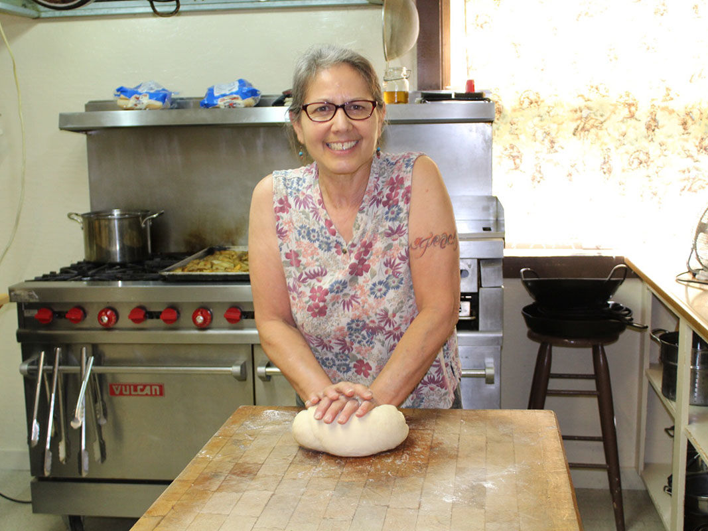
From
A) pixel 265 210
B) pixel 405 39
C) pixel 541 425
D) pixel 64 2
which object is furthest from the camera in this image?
pixel 405 39

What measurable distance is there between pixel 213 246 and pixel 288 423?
5.26 feet

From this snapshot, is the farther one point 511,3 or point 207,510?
point 511,3

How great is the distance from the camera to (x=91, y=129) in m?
2.69

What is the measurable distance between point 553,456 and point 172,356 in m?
1.47

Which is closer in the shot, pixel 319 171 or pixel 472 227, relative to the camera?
pixel 319 171

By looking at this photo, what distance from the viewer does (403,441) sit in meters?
1.25

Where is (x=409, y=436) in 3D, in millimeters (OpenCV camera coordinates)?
(101, 309, 1276)

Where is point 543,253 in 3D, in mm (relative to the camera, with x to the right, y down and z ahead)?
(759, -49, 2817)

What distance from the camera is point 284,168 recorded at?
2.80m

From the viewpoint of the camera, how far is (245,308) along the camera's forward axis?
228 centimetres

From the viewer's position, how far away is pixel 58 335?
91.7 inches

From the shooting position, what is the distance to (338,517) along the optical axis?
101 cm

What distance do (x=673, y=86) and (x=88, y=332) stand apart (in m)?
2.32

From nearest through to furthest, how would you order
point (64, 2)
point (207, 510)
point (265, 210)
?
1. point (207, 510)
2. point (265, 210)
3. point (64, 2)

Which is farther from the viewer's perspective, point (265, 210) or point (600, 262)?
point (600, 262)

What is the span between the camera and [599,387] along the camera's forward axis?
2464 mm

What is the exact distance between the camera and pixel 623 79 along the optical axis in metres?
2.73

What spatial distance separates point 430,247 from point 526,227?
1517 mm

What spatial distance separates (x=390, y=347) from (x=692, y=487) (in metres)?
1.23

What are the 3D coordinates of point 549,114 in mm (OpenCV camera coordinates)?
(774, -597, 2785)

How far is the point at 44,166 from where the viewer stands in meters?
2.92

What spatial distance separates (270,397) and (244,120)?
0.96 metres
